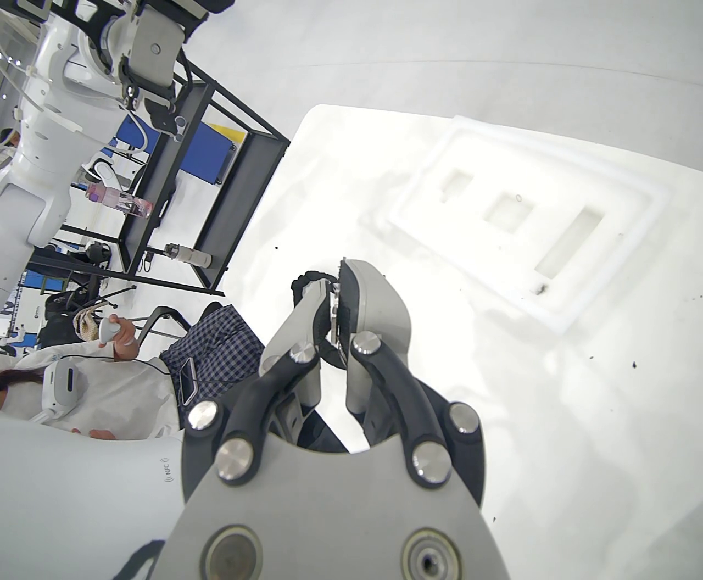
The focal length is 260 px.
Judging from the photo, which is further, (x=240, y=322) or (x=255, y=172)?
(x=255, y=172)

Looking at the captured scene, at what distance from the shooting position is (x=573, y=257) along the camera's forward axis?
0.308 meters

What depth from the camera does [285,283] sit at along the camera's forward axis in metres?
0.636

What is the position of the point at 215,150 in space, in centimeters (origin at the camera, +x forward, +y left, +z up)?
(196.4, 98.4, 98.9)

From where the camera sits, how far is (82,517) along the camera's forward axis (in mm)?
257

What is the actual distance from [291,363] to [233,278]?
75.6 cm

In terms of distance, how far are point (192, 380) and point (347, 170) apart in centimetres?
80.8

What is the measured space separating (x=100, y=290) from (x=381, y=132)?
14.016 feet

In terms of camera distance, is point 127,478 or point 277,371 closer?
point 277,371

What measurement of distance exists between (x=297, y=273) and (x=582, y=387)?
1.747 feet

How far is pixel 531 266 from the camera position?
0.333m

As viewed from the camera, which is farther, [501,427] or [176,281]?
[176,281]

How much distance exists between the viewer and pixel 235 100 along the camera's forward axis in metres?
0.900

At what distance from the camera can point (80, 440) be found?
33.0 cm

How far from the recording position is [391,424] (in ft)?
0.240

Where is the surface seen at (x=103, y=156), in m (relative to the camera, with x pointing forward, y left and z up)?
(2.391, 2.327, 1.199)

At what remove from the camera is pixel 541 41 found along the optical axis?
0.949 m
